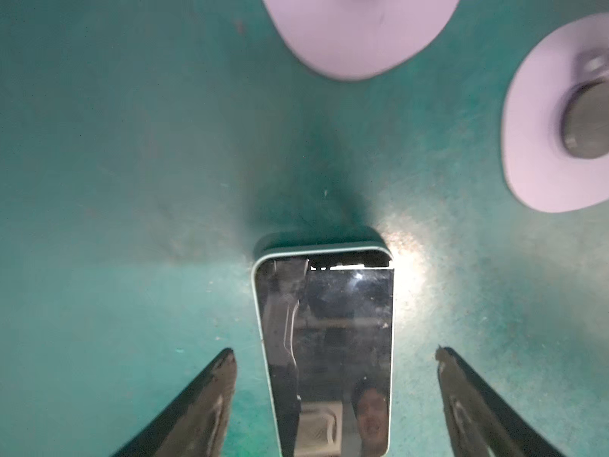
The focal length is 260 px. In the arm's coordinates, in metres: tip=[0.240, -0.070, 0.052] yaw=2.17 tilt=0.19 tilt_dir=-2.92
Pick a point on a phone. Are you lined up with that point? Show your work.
Phone: pixel (323, 289)
Going straight down, the gripper lands at: (327, 296)
Error right in the image ≈ -0.002 m
Error up in the image ≈ 0.004 m
Image right, in the arm's axes = (cos(yaw), sin(yaw)) = (cos(2.17), sin(2.17)) = (-0.564, 0.826)
Image up, in the arm's axes = (-sin(yaw), cos(yaw)) = (-0.826, -0.564)
Move = error right · image right + error up · image up = -0.002 · (-0.564, 0.826) + 0.004 · (-0.826, -0.564) = (-0.002, -0.004) m
New position = tip + move = (0.240, -0.070) + (-0.002, -0.004) = (0.238, -0.074) m
Length of the move = √((-0.002)² + (-0.004)²) = 0.004 m
Lined up (within 0.02 m)? 0.004 < 0.02, so yes
